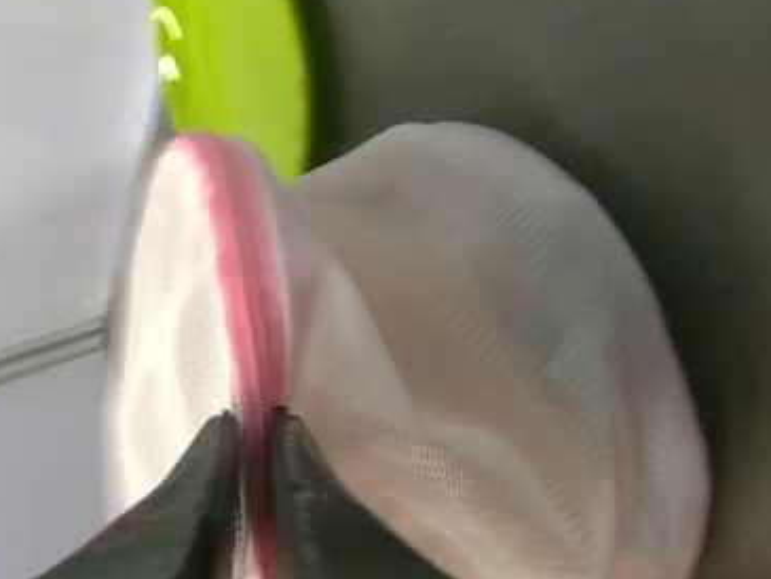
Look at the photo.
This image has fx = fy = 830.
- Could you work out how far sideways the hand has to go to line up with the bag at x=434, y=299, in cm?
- Right 3.7 centimetres
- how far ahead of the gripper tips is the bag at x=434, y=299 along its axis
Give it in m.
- Around 0.035 metres
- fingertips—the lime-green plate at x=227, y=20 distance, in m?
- Around 0.260 metres
